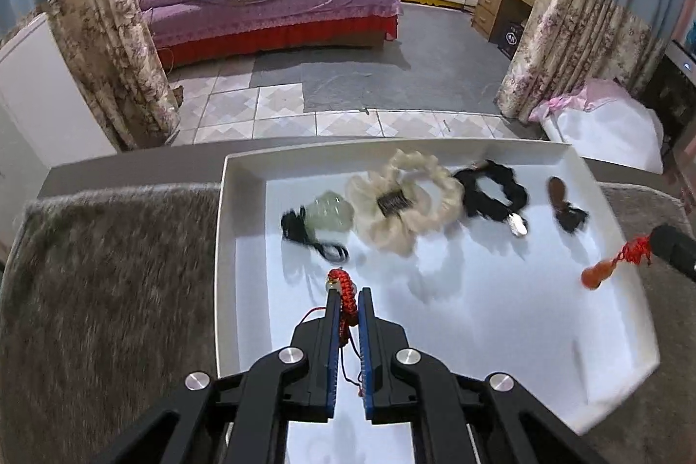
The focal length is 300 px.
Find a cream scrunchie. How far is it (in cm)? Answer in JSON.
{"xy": [393, 233], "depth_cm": 20.2}
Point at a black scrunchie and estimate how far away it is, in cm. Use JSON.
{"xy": [476, 203], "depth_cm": 22.1}
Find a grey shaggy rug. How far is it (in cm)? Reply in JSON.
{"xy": [106, 304], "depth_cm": 17.3}
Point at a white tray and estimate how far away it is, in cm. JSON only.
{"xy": [485, 299], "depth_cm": 19.5}
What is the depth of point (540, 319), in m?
0.187
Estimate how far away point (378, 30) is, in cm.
165.0
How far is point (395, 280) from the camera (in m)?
0.199
